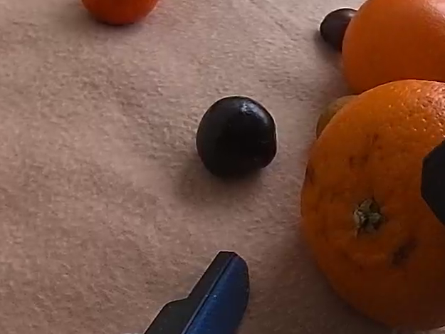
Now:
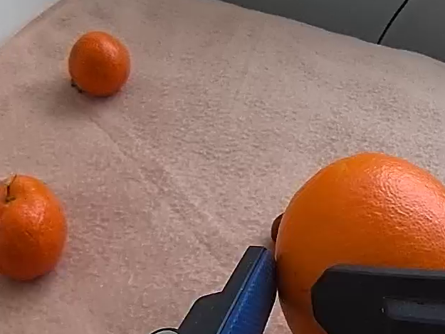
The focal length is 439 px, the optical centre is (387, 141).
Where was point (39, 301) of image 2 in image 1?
[125, 38]
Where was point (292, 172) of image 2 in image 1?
[347, 1]
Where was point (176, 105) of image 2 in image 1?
out of view
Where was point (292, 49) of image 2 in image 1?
out of view
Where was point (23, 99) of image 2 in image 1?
out of view
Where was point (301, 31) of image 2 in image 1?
out of view
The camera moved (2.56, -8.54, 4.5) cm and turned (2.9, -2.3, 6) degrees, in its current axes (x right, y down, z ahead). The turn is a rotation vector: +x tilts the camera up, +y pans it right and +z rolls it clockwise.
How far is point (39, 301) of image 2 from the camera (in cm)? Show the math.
Same point in image 1: (125, 38)
Lens distortion: too large to triangulate
Depth by eye ≈ 12.0 cm
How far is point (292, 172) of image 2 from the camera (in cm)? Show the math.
Same point in image 1: (347, 1)
Lens distortion: too large to triangulate
Depth by eye ≈ 21.6 cm
